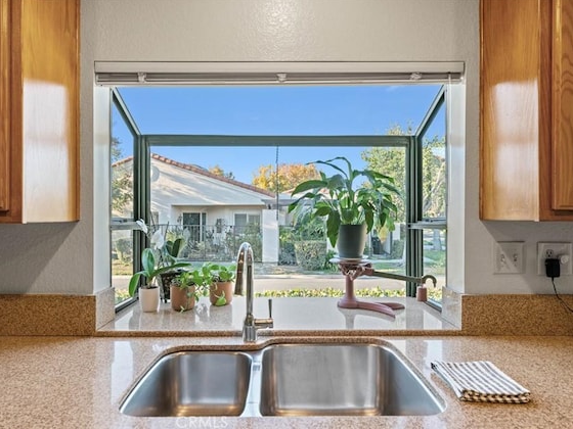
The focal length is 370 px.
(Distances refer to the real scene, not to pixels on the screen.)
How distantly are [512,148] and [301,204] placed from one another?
0.88 metres

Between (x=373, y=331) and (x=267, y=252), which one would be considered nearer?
(x=373, y=331)

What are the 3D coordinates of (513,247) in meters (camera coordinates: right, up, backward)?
(0.80, -0.12, -1.33)

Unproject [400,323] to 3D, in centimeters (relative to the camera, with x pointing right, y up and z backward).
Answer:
(42, -40, -137)

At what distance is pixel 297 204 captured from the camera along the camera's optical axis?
163 centimetres

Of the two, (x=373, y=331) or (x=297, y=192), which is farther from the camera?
(x=297, y=192)

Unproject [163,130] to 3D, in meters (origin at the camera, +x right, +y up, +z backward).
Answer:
(-0.60, 0.41, -1.76)

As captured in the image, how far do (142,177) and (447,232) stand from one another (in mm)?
1377

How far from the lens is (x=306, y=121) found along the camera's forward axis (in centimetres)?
180

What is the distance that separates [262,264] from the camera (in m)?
1.83

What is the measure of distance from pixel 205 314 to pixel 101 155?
0.73 meters

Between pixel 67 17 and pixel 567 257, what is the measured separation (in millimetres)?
1909

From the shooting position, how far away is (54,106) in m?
1.13

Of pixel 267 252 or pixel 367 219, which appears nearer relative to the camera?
pixel 367 219

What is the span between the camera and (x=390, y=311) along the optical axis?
1470 millimetres

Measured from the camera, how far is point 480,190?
1.32 meters

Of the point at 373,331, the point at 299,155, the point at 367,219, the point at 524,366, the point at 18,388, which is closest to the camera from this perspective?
the point at 18,388

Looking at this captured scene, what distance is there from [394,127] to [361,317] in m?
0.94

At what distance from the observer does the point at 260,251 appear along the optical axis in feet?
5.99

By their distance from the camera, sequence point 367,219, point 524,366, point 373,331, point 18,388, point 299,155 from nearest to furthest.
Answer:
point 18,388 < point 524,366 < point 373,331 < point 367,219 < point 299,155

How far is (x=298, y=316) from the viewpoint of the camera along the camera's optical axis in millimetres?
1444

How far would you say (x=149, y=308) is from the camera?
148 centimetres

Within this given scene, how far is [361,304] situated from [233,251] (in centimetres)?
67
